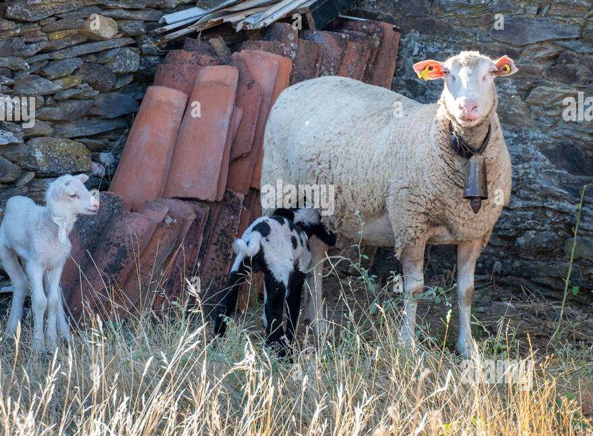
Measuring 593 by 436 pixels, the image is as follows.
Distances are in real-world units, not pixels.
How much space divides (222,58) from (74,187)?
6.60 ft

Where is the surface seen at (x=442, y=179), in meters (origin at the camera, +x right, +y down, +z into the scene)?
(0.82, -0.22, 5.38)

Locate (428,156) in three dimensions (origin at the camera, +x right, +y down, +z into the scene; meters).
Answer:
(0.75, -0.35, 5.43)

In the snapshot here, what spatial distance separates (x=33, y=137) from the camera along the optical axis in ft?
21.0

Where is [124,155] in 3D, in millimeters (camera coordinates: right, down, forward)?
(-1187, -432, 6609)

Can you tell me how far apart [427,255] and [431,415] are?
3.10 m

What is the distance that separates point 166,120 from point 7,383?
2.56 meters

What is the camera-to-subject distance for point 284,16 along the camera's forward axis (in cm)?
718

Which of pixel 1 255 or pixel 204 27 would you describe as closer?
pixel 1 255

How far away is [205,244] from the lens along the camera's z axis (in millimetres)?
6460

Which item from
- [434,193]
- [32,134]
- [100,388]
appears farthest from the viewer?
[32,134]

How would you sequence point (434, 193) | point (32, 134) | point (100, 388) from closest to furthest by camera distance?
point (100, 388)
point (434, 193)
point (32, 134)

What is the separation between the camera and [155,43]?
7056 millimetres

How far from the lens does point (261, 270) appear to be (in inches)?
219

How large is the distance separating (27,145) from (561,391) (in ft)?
12.2

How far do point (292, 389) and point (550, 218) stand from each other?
286cm

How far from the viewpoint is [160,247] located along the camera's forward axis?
6132 millimetres

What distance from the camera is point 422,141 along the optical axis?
551 centimetres

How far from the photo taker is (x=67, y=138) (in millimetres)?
6579

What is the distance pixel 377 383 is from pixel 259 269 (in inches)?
45.8

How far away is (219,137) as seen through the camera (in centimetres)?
658

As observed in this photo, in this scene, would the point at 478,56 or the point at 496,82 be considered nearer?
the point at 478,56
